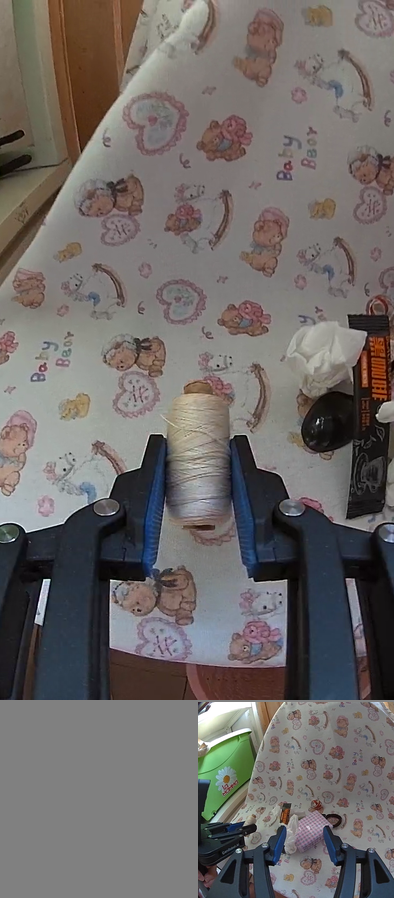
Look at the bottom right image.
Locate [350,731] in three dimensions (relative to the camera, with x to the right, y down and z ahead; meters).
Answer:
(0.102, -0.137, 0.119)

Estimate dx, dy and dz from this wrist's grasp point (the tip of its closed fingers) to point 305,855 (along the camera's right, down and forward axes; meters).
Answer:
(0.002, 0.060, 0.019)

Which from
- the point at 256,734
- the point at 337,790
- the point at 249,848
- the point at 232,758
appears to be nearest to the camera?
the point at 249,848

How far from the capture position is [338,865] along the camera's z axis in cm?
5.7

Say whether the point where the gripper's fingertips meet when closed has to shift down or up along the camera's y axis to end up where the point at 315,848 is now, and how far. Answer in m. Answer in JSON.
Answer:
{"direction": "down", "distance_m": 0.049}

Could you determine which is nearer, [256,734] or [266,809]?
[266,809]

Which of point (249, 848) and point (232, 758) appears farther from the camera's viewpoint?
point (232, 758)

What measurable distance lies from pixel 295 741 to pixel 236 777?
0.34 metres

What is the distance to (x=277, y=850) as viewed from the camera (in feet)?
0.25

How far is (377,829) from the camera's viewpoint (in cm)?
13.5

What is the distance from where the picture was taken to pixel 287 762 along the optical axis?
0.768 feet

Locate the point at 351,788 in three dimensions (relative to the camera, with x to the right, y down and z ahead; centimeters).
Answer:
(13.7, -2.9, 19.9)

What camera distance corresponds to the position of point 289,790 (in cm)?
27.8

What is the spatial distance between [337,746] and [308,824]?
0.553 ft

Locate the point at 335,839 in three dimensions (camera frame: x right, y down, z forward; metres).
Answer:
(0.039, 0.040, 0.080)

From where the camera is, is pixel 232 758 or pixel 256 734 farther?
pixel 256 734

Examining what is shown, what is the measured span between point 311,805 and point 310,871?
15.2 centimetres

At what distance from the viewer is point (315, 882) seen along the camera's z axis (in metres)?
0.10

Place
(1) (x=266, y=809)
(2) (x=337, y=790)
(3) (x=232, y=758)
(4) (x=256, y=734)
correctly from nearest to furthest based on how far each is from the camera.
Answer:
1. (2) (x=337, y=790)
2. (1) (x=266, y=809)
3. (3) (x=232, y=758)
4. (4) (x=256, y=734)

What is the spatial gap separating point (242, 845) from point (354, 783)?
25.8 cm

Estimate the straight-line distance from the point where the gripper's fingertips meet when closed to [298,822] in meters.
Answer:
0.02

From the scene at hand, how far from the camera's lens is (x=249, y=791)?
11.90 inches

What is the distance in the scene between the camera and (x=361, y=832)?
146 mm

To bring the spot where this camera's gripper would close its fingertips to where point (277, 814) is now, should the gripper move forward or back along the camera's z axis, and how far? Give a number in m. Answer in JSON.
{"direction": "forward", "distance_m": 0.063}

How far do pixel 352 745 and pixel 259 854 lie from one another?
0.23m

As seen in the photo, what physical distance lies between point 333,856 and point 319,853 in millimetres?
92

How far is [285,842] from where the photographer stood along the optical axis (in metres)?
0.14
